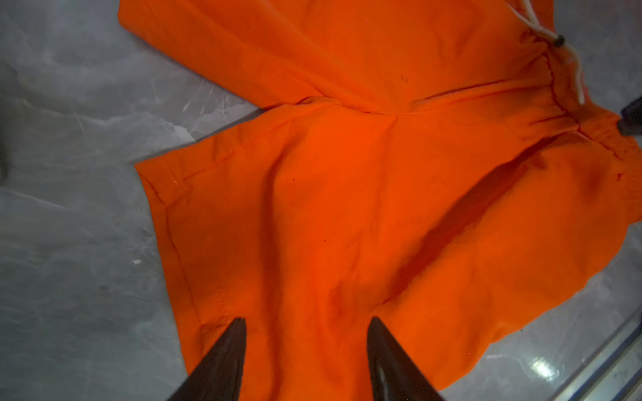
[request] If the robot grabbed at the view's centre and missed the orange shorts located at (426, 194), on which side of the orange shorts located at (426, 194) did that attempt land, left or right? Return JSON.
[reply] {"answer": "left"}
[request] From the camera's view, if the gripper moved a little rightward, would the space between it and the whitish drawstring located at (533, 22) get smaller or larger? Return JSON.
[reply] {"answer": "smaller"}
